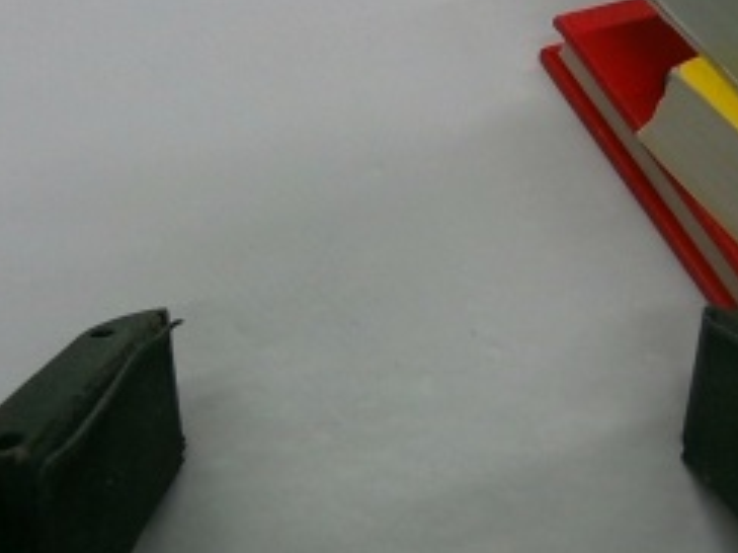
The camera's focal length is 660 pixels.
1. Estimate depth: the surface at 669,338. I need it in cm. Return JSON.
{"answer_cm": 10.9}
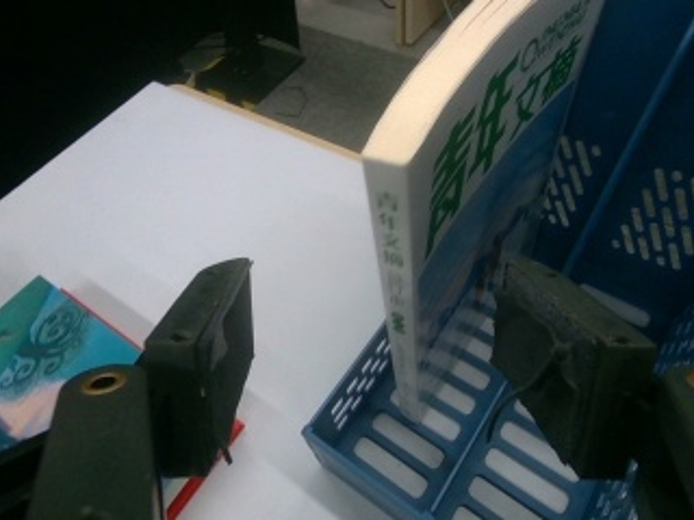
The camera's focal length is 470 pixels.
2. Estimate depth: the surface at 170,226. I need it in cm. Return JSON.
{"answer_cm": 49.9}
